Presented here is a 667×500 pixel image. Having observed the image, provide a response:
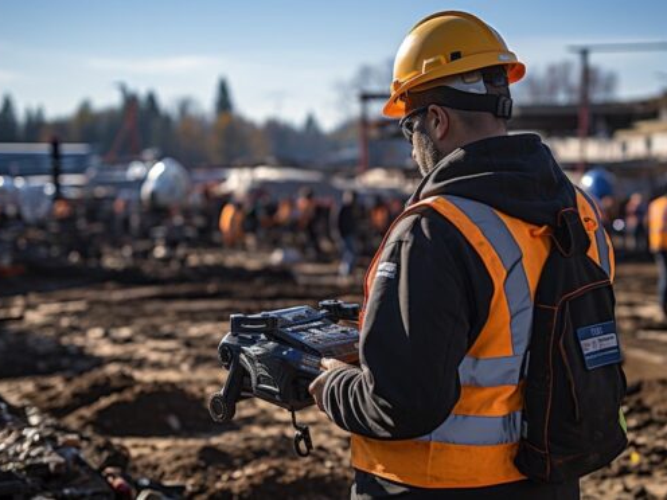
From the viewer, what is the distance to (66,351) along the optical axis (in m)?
11.3

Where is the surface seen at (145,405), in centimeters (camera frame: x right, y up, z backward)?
(-167, -138, -769)

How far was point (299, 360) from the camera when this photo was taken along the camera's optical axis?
251 centimetres

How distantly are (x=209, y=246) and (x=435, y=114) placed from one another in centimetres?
2493

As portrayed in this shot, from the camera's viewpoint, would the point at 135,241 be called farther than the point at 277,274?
Yes

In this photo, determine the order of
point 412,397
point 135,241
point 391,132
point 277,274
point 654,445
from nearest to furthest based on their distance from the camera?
point 412,397
point 654,445
point 277,274
point 135,241
point 391,132

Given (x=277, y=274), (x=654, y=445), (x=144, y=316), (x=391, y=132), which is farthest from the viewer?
(x=391, y=132)

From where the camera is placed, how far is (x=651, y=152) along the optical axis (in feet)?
102

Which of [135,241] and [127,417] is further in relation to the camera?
[135,241]

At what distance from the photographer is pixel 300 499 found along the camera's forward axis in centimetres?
558

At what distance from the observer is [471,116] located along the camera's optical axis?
2365mm

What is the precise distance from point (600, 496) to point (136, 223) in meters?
25.8

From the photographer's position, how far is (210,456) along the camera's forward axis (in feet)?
20.9

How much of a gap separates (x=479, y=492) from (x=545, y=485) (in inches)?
8.3

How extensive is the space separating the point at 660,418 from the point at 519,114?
29.0 m

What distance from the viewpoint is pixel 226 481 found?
5.85 m

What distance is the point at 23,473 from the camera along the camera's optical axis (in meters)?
4.71

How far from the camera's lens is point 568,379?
2256mm

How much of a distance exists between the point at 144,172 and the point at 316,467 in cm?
4081

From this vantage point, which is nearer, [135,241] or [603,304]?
[603,304]

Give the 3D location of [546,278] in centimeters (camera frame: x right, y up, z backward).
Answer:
(57, -8, -226)

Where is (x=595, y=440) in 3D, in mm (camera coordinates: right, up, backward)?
(719, -524, -2322)

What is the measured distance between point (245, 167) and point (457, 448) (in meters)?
50.7
